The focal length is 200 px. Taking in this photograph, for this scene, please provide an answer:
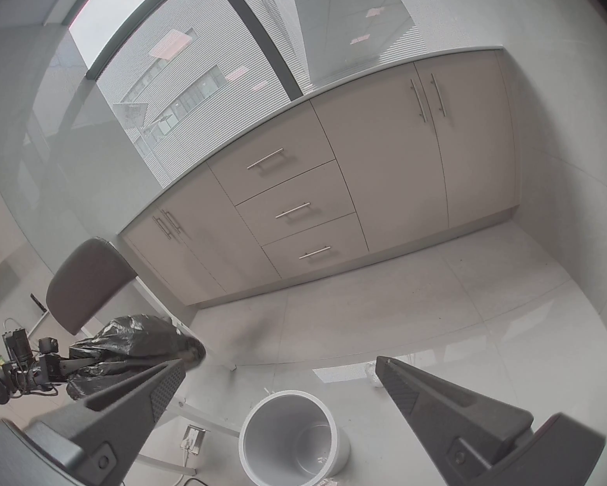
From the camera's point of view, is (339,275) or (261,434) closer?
(261,434)

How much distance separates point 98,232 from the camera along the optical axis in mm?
793

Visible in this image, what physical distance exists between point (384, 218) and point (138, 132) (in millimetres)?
1690

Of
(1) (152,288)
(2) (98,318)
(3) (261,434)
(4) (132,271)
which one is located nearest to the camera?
(3) (261,434)

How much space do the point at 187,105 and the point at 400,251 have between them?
149.9 cm

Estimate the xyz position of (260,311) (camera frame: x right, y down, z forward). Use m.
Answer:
(-0.233, 0.380, 1.060)

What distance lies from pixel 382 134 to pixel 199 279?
1138mm

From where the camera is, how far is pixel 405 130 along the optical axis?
0.620m

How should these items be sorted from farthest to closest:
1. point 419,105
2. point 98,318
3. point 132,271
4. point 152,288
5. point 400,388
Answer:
1. point 152,288
2. point 98,318
3. point 419,105
4. point 132,271
5. point 400,388

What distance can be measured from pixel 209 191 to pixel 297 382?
0.838 metres

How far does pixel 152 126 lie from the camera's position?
106.5 cm

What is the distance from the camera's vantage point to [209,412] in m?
0.621

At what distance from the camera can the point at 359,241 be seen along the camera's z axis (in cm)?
87.3

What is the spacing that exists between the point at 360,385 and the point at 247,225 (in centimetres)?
75.8

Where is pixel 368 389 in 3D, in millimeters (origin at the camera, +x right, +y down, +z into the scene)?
(221, 455, 534)

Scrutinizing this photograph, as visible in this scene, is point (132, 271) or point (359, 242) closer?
point (132, 271)

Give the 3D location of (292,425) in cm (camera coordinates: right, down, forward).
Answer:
(-1.5, 53.0, 45.4)

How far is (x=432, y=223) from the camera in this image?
798mm

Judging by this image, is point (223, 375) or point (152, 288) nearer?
point (223, 375)

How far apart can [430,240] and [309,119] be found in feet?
2.451

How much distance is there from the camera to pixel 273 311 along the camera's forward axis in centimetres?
102.6

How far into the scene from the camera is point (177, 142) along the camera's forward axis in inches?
45.21

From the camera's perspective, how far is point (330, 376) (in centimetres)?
62.2
